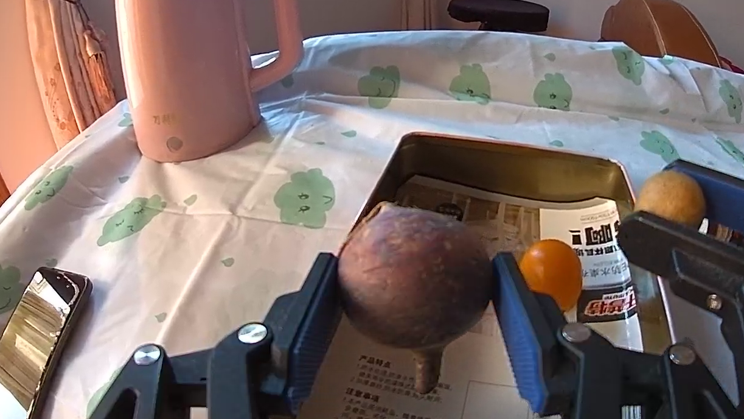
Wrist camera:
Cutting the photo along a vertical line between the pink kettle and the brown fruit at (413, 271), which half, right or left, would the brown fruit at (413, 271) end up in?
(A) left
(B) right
(B) right
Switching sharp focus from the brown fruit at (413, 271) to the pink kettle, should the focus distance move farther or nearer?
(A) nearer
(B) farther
(B) farther
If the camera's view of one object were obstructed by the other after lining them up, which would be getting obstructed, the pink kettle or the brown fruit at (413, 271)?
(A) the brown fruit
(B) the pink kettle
(B) the pink kettle
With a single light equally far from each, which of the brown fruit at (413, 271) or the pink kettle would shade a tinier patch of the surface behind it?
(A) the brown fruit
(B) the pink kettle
(A) the brown fruit
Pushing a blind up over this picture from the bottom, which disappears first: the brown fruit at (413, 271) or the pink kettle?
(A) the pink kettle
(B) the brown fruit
(B) the brown fruit
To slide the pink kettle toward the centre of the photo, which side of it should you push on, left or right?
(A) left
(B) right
(A) left
